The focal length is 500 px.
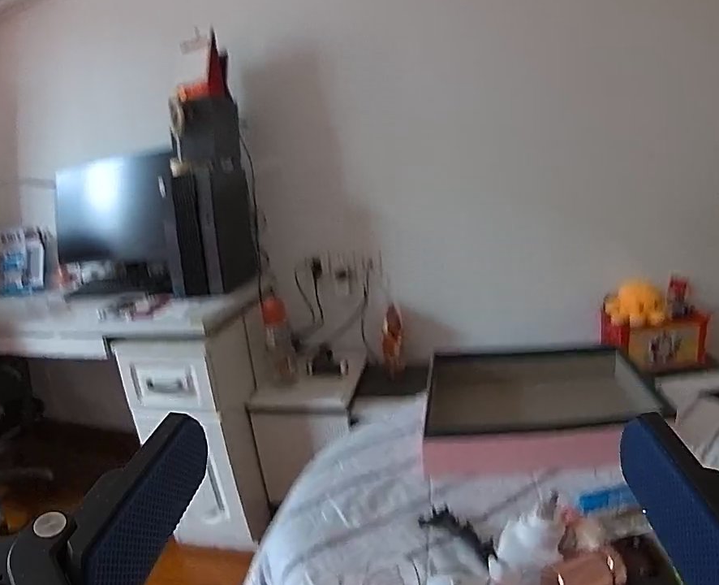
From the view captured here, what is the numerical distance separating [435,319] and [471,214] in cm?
36.3

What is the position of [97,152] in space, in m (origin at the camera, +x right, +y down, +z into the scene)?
(-1.043, -0.533, 1.725)

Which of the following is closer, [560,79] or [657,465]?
[657,465]

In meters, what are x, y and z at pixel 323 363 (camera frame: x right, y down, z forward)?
(-0.115, 0.222, 1.556)

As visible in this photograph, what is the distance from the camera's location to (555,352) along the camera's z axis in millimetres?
682

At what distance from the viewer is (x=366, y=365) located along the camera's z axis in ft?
5.470

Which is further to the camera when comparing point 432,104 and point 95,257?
point 95,257

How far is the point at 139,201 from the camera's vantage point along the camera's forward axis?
1558 mm

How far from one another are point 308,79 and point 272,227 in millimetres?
512

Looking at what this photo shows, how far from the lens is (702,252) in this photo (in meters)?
1.443

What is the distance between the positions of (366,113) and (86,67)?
1.200 metres

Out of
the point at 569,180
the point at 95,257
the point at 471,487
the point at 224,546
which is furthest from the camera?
the point at 95,257

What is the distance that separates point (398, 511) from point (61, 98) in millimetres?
2070

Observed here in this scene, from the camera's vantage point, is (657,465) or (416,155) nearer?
(657,465)

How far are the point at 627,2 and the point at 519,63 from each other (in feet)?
1.577

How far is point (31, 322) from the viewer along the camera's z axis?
133.0 cm

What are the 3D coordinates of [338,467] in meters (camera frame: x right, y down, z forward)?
(-0.026, 0.196, 0.537)

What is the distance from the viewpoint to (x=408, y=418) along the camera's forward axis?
0.641 meters

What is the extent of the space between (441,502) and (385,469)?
88 millimetres

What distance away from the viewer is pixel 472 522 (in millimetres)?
419

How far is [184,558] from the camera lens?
4.257 ft

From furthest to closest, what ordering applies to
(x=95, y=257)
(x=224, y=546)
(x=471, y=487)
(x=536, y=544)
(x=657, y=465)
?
(x=95, y=257)
(x=224, y=546)
(x=471, y=487)
(x=536, y=544)
(x=657, y=465)

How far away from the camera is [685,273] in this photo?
4.818 feet
